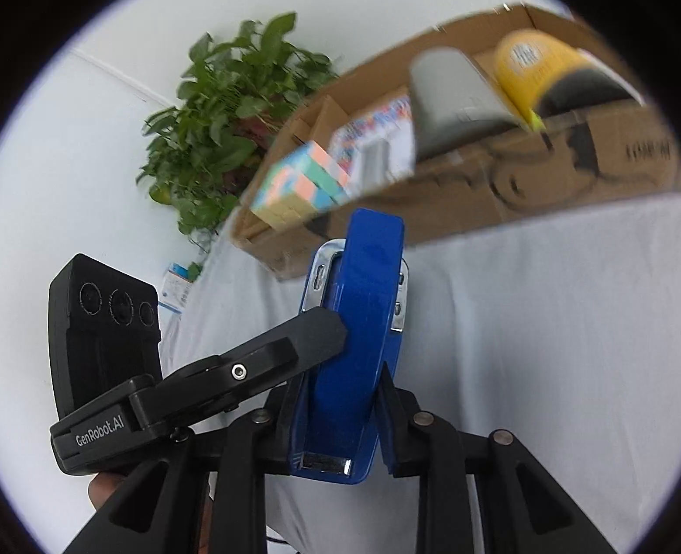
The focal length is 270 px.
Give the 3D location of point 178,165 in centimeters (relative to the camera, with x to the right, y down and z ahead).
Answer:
(-46.0, -32.5, 62.0)

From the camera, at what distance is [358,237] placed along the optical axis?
4.58 inches

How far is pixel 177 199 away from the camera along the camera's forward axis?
2.067 ft

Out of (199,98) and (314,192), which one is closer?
(314,192)

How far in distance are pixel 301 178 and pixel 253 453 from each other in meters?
0.198

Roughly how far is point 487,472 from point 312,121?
50.4 centimetres

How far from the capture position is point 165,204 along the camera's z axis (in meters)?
0.639

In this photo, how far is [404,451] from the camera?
6.5 cm

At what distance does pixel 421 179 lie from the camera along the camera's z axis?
14.6 centimetres

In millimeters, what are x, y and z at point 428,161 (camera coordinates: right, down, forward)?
(50, -67, 140)

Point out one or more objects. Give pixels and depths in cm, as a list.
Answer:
- leafy plant [221, 114]: 42.5 cm
- open cardboard box [470, 197]: 14.7 cm

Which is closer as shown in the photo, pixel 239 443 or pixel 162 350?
pixel 239 443

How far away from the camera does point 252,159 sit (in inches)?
25.25

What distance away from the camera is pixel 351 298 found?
0.363 ft

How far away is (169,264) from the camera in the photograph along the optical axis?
0.651 metres

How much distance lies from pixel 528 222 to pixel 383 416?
0.515ft

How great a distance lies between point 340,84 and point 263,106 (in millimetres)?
155

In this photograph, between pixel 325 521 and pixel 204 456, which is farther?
pixel 325 521
